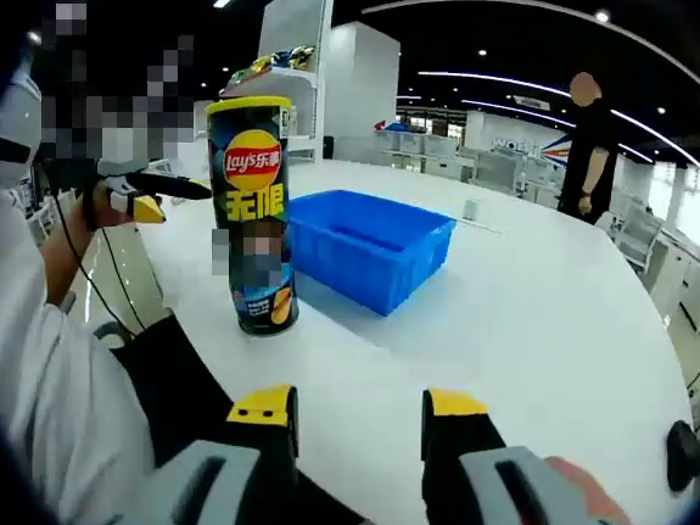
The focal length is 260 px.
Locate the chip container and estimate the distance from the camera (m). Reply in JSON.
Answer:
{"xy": [252, 211], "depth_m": 0.178}

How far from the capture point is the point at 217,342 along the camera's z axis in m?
0.22

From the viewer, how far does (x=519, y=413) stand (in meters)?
0.15

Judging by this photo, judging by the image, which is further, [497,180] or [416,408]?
[497,180]

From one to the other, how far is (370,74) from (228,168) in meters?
3.40

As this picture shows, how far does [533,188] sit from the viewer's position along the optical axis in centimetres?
181.3

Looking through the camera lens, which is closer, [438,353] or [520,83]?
[438,353]

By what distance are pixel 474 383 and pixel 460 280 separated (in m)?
0.17

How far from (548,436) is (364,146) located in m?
3.08

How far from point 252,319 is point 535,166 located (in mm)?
2469

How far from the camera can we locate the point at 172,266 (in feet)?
1.15

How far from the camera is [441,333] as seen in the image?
24.3cm

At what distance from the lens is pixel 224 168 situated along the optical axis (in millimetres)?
158

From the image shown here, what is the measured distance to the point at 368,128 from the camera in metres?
2.94

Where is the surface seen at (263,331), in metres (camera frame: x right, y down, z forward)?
(-0.084, 0.067, 0.232)

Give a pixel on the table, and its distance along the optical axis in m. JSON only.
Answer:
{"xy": [533, 339], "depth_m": 0.225}

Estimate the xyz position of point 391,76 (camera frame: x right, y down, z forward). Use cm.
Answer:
(55.2, -267.5, 293.1)

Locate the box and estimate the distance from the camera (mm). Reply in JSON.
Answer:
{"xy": [370, 247], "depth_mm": 245}

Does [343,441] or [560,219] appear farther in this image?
[560,219]

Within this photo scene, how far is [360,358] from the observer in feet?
0.71
